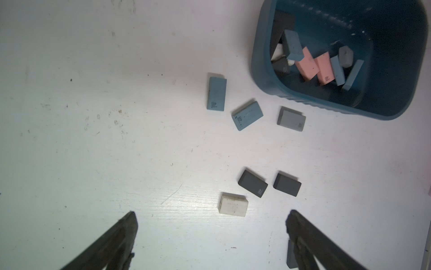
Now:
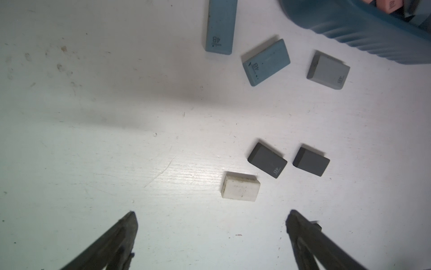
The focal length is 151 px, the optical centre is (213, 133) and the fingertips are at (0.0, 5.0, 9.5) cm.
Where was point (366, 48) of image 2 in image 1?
[313, 106]
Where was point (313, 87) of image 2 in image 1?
[283, 130]
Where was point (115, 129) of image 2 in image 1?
[145, 161]
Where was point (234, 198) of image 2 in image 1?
[228, 213]
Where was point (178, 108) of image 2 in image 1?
[188, 146]
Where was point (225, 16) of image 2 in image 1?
[219, 91]
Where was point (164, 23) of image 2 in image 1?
[182, 95]
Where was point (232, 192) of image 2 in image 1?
[227, 208]
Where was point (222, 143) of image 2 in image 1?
[218, 170]
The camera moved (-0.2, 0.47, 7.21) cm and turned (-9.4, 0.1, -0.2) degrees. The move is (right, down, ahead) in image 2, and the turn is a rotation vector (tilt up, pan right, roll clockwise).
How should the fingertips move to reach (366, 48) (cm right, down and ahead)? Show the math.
In image 1: (313, 106)
Lens distortion: small
Without the rotation = (313, 106) rotated by (9.4, -0.1, 0.2) degrees = (317, 80)
Shift in x = 317 − 366 = -49 px
Pixels from centre = 317 − 213 = 104 px
Depth = (focal length × move right − pixels from centre × move ahead) ÷ shift = (151 × (-0.2) − 104 × 7.21) ÷ (-49) = (-30.2 − 749.84) ÷ (-49) = -780.04 ÷ (-49) = 15.9 cm
Right of the camera ≈ 16.1 cm
Down from the camera ≈ -8.3 cm
From the fingertips = (right, down, depth) − fingertips = (16.1, -8.3, 15.9) − (0.0, 5.0, 9.5) = (16.1, -13.3, 6.4) cm
Between the fingers? no
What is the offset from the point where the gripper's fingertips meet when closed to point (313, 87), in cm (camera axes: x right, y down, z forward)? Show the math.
In image 1: (283, 130)
Lens distortion: small
Without the rotation = (283, 130) rotated by (9.4, -0.1, 0.2) degrees = (284, 105)
Shift in x = 284 − 313 = -29 px
Pixels from centre = 284 − 213 = 71 px
Depth = (focal length × move right − pixels from centre × move ahead) ÷ shift = (151 × (-0.2) − 71 × 7.21) ÷ (-29) = (-30.2 − 511.91) ÷ (-29) = -542.11 ÷ (-29) = 18.7 cm
Right of the camera ≈ 12.5 cm
Down from the camera ≈ -5.3 cm
From the fingertips = (right, down, depth) − fingertips = (12.5, -5.3, 18.7) − (0.0, 5.0, 9.5) = (12.5, -10.3, 9.2) cm
Between the fingers? no
